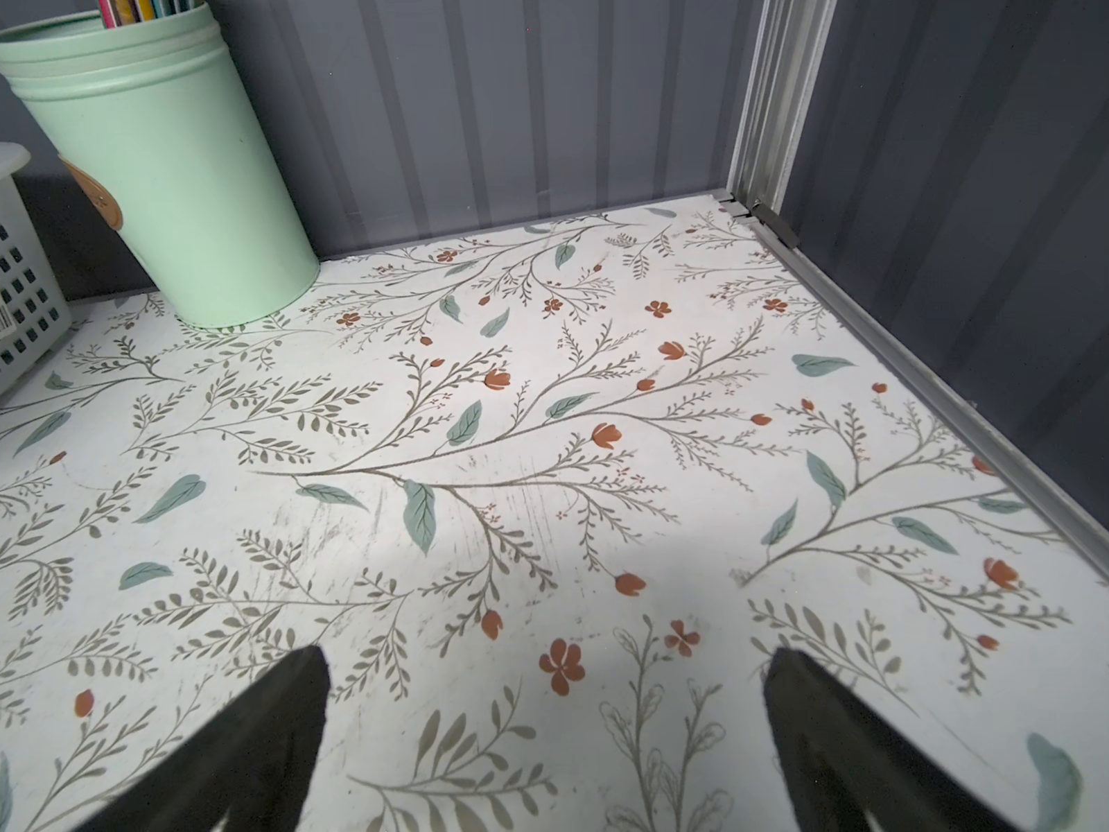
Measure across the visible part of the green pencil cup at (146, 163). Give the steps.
Real span: about 10.8 cm
Endpoints: (93, 202), (244, 93)
Span in pixels = sqrt((244 - 93)^2 + (202 - 93)^2) = 186 px
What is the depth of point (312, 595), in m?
0.200
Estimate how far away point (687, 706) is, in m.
0.165
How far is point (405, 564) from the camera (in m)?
0.207
